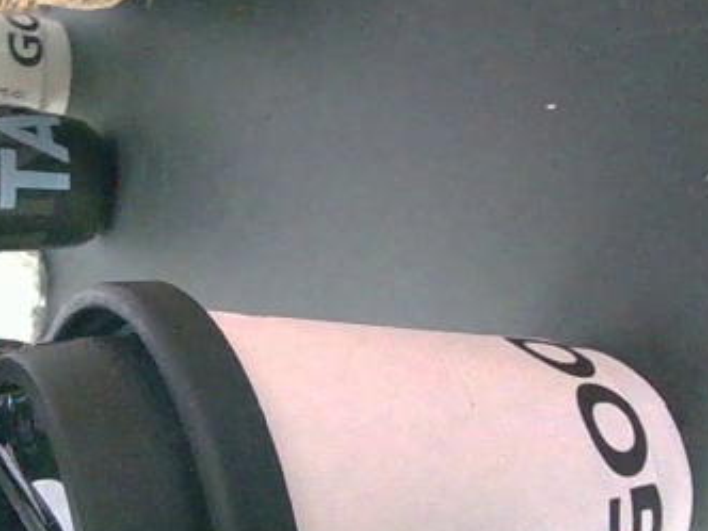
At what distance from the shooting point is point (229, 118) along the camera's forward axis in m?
0.337

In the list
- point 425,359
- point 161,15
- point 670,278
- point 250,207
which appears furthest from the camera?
point 161,15

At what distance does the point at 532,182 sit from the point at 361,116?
3.01 inches

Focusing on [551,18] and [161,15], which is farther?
[161,15]

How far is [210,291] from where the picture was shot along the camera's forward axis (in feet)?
1.147

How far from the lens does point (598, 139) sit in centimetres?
18.9

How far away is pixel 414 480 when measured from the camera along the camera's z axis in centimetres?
11.2

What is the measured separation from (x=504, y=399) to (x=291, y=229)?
6.77 inches

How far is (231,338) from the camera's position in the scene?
0.113 metres

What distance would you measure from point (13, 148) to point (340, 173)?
197mm

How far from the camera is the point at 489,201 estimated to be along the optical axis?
217 millimetres

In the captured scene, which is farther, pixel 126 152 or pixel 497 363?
pixel 126 152

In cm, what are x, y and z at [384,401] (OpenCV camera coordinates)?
(0.5, 1.9, 11.8)

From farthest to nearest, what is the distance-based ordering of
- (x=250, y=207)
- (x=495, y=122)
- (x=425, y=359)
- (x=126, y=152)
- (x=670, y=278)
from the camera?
(x=126, y=152) → (x=250, y=207) → (x=495, y=122) → (x=670, y=278) → (x=425, y=359)

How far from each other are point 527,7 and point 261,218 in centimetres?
14.0

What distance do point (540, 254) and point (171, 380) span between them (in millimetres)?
121

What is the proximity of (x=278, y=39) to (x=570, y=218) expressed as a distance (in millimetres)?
152

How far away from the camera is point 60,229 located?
42.3 centimetres

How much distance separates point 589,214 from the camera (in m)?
0.190

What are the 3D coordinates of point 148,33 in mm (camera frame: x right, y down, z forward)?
(-94, -107, 404)

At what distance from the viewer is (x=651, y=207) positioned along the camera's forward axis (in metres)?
0.176

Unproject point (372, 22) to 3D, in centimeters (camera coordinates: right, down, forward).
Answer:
(0.6, -7.3, 26.1)

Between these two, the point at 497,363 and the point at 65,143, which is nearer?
the point at 497,363
